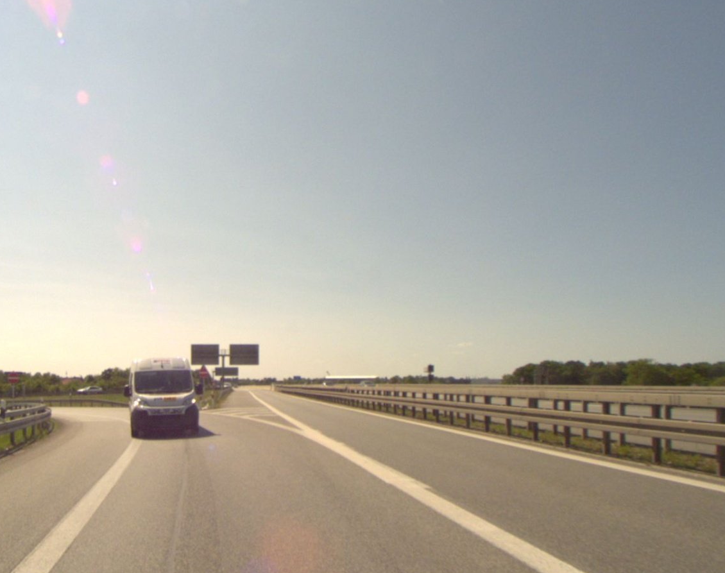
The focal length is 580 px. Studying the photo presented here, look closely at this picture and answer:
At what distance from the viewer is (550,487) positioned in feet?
30.5

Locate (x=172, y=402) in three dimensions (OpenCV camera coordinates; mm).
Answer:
(-5406, 3168, 15853)

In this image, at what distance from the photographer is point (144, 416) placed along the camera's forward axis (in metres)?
15.5

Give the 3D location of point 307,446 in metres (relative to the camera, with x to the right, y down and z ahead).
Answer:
(-1.37, 3.82, 14.11)

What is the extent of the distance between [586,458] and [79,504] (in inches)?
409

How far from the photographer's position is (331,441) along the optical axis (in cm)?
1549

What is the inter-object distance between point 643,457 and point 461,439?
12.6 ft

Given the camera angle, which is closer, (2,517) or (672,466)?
(2,517)

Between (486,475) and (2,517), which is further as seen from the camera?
(486,475)

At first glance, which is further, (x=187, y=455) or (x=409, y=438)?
(x=409, y=438)

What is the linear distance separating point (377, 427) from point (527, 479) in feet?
33.2

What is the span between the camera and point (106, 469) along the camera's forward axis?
1027cm

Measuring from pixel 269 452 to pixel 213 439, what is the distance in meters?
3.68

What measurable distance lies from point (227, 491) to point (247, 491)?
309 millimetres

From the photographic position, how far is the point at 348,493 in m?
8.40

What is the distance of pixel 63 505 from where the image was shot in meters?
6.93

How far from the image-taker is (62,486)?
27.2 ft

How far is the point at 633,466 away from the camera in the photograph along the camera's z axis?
1247 cm

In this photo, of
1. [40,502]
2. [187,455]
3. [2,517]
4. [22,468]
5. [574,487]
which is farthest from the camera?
[187,455]

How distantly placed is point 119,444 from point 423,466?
28.3 feet

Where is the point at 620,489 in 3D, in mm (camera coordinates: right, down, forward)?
(3514, 2942, 9426)

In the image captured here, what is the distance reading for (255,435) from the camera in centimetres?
1699

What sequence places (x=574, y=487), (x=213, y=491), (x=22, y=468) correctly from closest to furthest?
1. (x=213, y=491)
2. (x=574, y=487)
3. (x=22, y=468)
